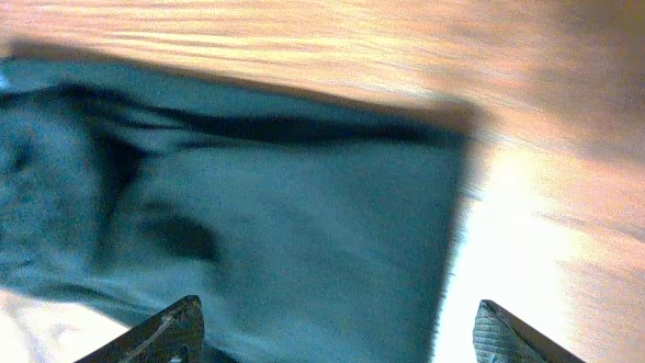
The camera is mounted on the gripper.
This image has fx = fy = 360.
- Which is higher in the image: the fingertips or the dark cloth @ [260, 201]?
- the dark cloth @ [260, 201]
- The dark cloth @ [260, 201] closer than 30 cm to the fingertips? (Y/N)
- Y
